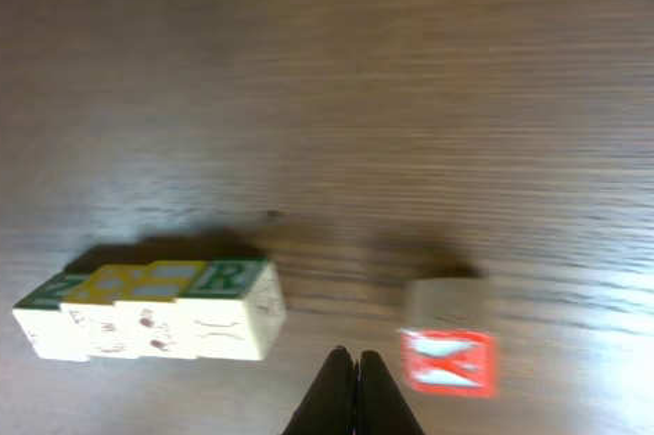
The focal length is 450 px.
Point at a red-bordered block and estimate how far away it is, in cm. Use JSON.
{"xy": [446, 355], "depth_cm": 15.6}
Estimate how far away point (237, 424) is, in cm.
25.3
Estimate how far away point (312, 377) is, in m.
0.221
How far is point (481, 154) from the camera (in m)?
0.150
